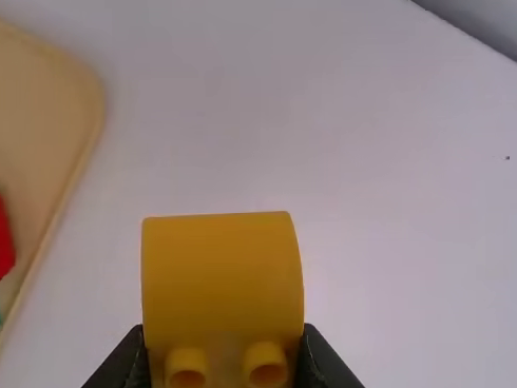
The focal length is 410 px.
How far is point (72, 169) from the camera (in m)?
0.262
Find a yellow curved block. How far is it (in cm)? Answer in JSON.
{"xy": [223, 291], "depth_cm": 8.3}
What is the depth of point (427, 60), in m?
0.256
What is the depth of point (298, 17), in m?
0.252
